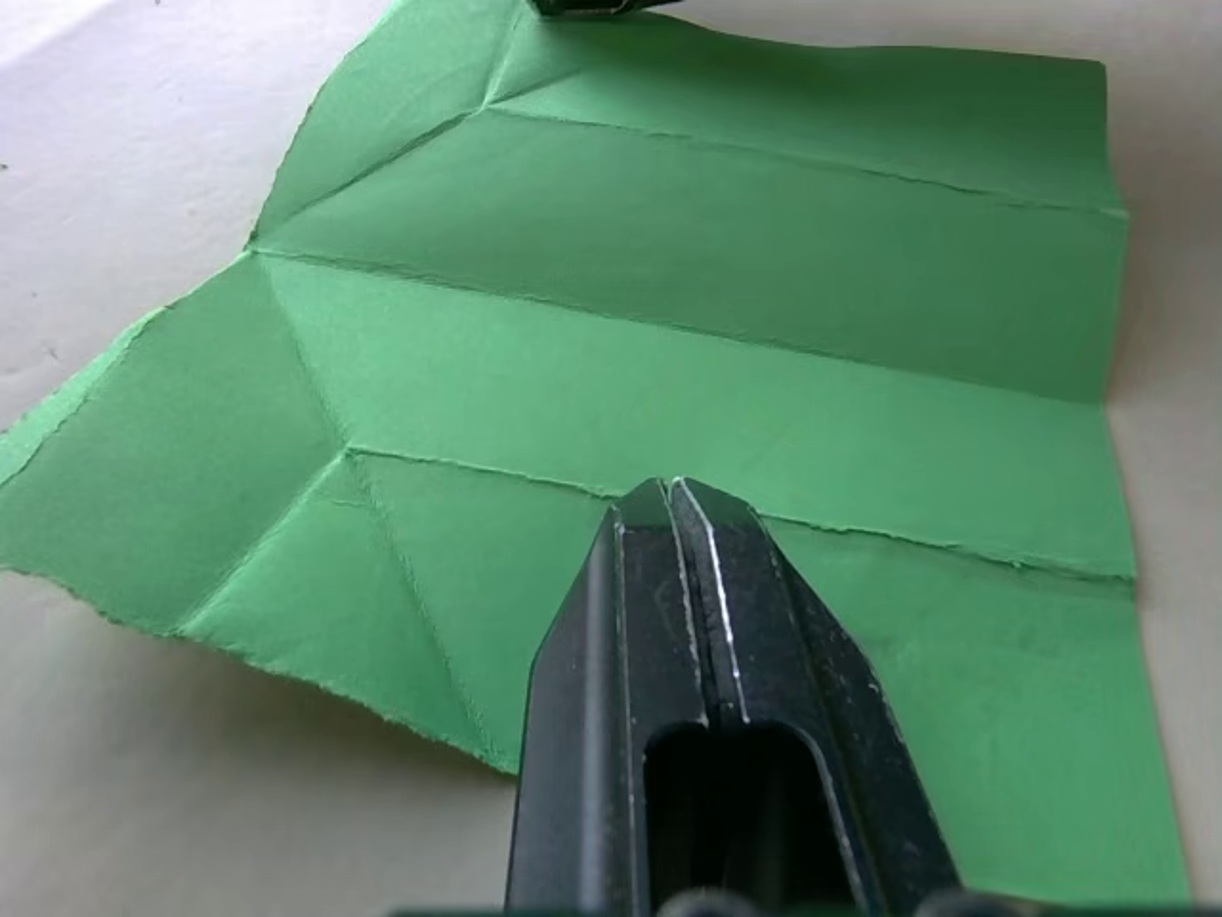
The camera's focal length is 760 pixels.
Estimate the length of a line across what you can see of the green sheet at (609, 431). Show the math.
True span ≈ 14.6 cm
Endpoints: (83, 374), (1118, 486)
Span in the image = √((1118 - 83)² + (486 - 374)²) = 1041 px
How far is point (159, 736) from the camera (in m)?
0.086
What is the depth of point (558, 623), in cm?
6.9
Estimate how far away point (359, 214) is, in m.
0.130
